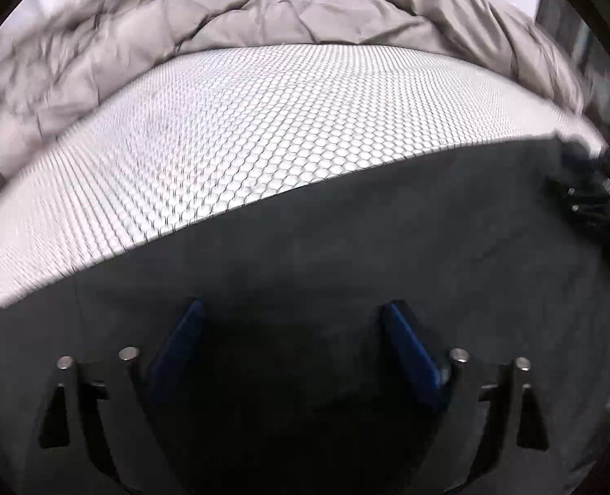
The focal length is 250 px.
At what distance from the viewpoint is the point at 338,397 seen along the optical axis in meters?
0.111

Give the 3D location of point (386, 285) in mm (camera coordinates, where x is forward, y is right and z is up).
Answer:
(144, 48, -23)

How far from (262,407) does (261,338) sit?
0.038 m

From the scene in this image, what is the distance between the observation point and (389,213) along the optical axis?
170mm

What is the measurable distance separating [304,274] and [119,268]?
0.442ft

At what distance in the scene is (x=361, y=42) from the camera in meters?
0.331

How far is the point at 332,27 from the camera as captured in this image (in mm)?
311

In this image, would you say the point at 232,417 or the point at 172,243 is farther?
the point at 172,243

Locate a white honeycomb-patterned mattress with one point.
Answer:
[280,120]

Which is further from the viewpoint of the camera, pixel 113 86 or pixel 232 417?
pixel 113 86

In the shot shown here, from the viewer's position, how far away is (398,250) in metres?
0.156

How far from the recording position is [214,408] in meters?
0.105

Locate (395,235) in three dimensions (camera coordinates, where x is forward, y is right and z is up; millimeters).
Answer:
(162, 61, 8)

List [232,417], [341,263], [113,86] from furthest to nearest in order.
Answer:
[113,86]
[341,263]
[232,417]

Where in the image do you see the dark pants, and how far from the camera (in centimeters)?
(341, 243), 16.0 centimeters

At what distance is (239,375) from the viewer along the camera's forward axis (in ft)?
0.377

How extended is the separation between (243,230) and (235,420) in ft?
0.384

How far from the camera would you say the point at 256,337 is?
0.415 feet

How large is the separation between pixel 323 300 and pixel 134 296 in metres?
0.123
